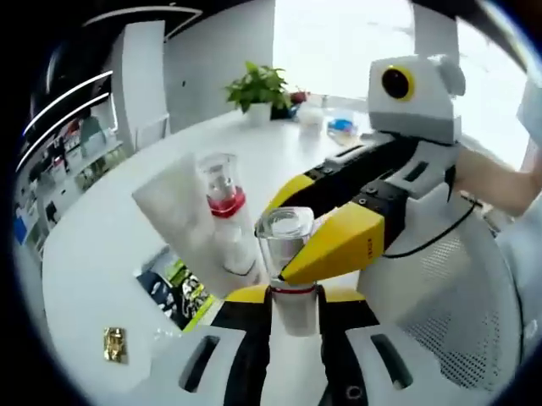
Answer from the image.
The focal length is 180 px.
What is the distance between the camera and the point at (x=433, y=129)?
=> 3.2 in
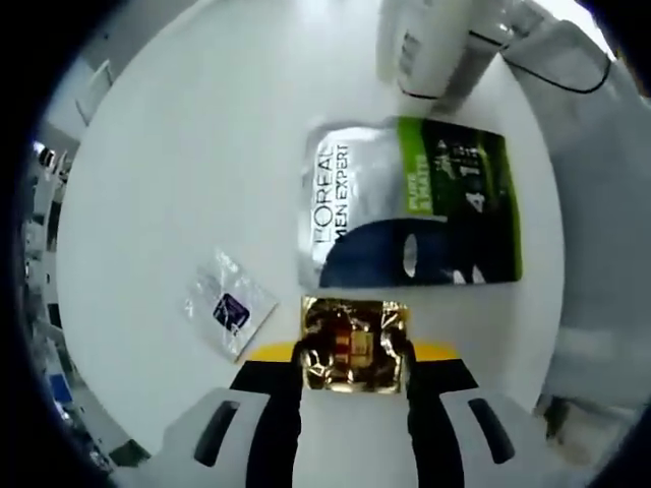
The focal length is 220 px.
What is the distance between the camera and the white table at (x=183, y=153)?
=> 5.5 in
